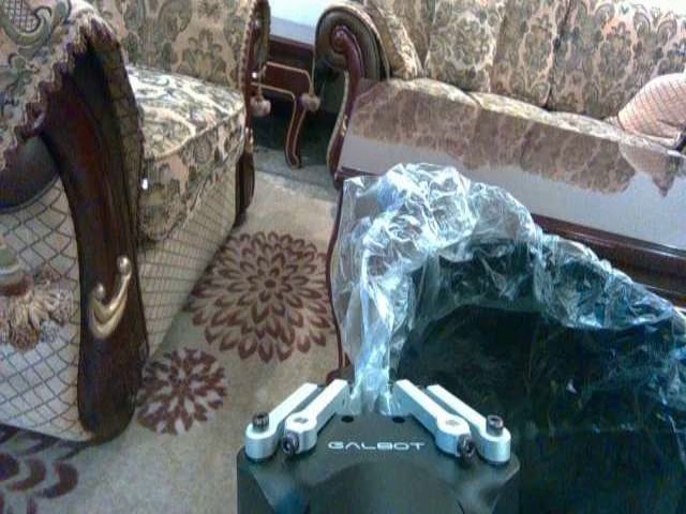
Input: i need the depth for point 482,78
Output: 200.9 cm
Input: Which is closer to the camera if you compare point 63,329 and point 569,105?
Output: point 63,329
Input: Judging from the image, how far is point 383,66 from point 15,118?
Output: 151.3 cm
Input: For this photo, is point 214,414 or point 15,118 closer to the camera?
Output: point 15,118
Input: Depth of point 383,66 from the viewer?
Output: 168.0 cm
Input: Estimate the distance that separates point 482,78 and point 63,329.
Output: 209.7 cm
